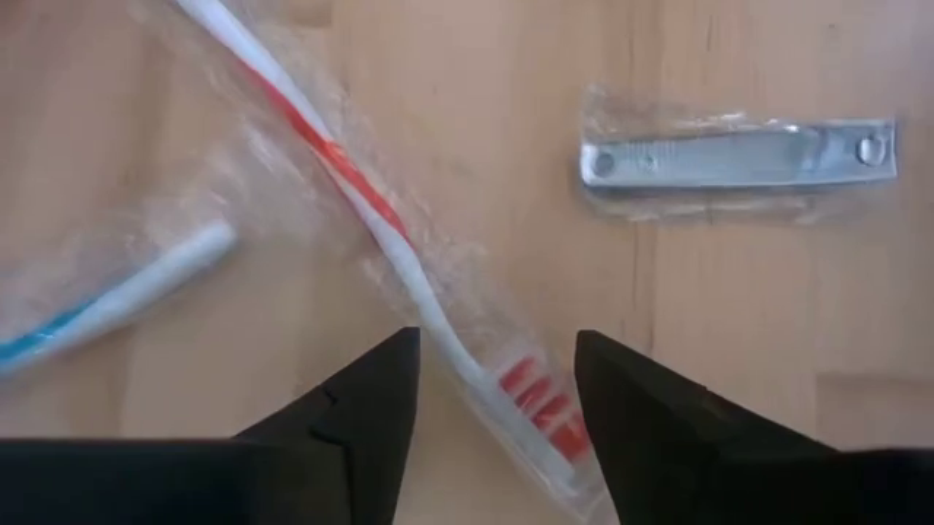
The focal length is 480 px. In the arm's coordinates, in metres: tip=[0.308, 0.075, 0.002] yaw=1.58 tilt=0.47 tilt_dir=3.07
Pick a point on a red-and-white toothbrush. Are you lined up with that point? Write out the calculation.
Red-and-white toothbrush: at (383, 232)
Where the gripper would land: (501, 341)
Offset right in the image: about -0.031 m
Offset up in the image: about 0.028 m
Image right, in the arm's axes = (cos(yaw), sin(yaw)) = (cos(1.58), sin(1.58)) = (-0.009, 1.000)
Image up, in the arm's axes = (-sin(yaw), cos(yaw)) = (-1.000, -0.009)
Move = offset right * image right + offset up * image up = -0.031 * (-0.009, 1.000) + 0.028 * (-1.000, -0.009) = (-0.028, -0.031) m
New position = tip + move = (0.308, 0.075) + (-0.028, -0.031) = (0.280, 0.044) m
Distance to move = sqrt((-0.028)^2 + (-0.031)^2) = 0.042 m
Lined up (within 0.02 m)? 0.042 >= 0.02, so no
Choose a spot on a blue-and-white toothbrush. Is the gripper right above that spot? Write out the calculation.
Blue-and-white toothbrush: at (118, 298)
Where the gripper would land: (501, 341)
Offset right in the image: about -0.094 m
Offset up in the image: about 0.011 m
Image right, in the arm's axes = (cos(yaw), sin(yaw)) = (cos(1.58), sin(1.58)) = (-0.009, 1.000)
Image up, in the arm's axes = (-sin(yaw), cos(yaw)) = (-1.000, -0.009)
Move = offset right * image right + offset up * image up = -0.094 * (-0.009, 1.000) + 0.011 * (-1.000, -0.009) = (-0.010, -0.094) m
New position = tip + move = (0.308, 0.075) + (-0.010, -0.094) = (0.298, -0.019) m
Distance to move = sqrt((-0.010)^2 + (-0.094)^2) = 0.095 m
Lined up (within 0.02 m)? 0.095 >= 0.02, so no
